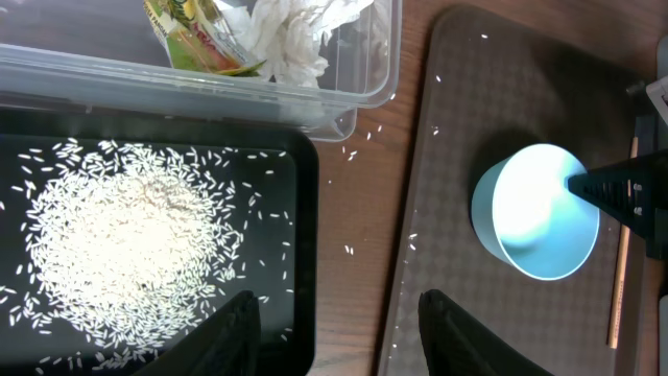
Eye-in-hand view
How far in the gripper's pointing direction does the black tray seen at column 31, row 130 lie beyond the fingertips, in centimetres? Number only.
15.6
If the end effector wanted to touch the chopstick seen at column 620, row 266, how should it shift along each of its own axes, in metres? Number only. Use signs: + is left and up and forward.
[-0.318, -0.172, +0.229]
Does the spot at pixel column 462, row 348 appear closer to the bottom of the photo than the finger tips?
yes
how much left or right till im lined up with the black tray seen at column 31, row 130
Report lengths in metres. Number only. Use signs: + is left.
+0.212
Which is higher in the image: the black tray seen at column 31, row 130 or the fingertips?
the black tray seen at column 31, row 130
